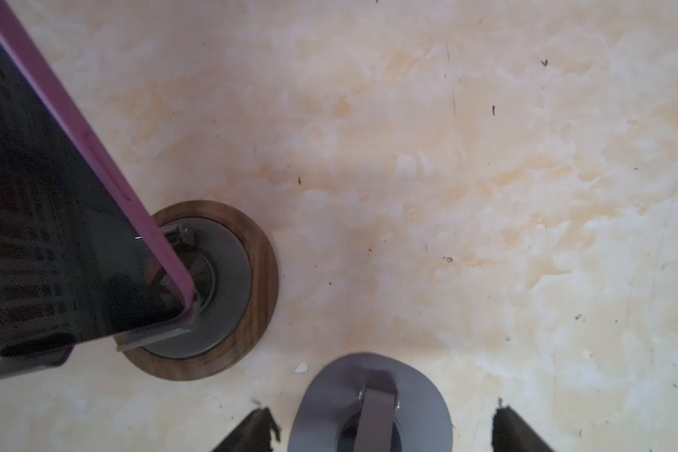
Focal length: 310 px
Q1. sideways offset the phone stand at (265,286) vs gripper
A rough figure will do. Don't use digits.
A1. Six centimetres left

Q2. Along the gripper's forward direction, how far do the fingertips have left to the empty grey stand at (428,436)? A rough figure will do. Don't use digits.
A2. Four centimetres

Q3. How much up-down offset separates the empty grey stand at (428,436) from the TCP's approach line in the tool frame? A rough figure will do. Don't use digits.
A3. Six centimetres down

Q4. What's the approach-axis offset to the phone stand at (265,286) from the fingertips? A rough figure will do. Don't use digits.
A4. Eight centimetres

